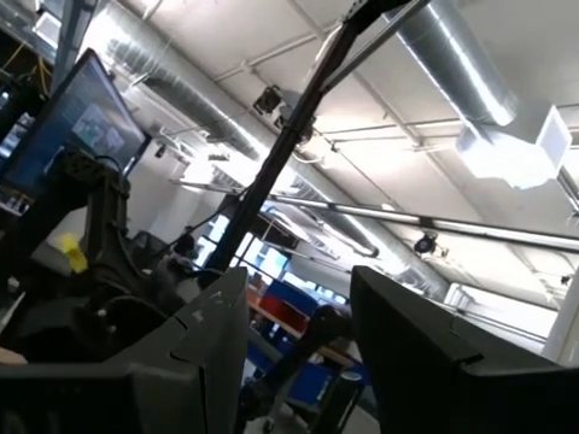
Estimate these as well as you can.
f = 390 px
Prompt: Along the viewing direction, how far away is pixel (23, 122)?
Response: around 108.6 cm

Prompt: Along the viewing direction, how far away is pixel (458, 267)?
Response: around 563.9 cm

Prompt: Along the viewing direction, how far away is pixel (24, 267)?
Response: around 60.8 cm

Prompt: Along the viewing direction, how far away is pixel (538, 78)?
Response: around 253.1 cm

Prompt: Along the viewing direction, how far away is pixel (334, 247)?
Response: around 559.5 cm

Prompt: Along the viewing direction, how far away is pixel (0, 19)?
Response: around 396.0 cm

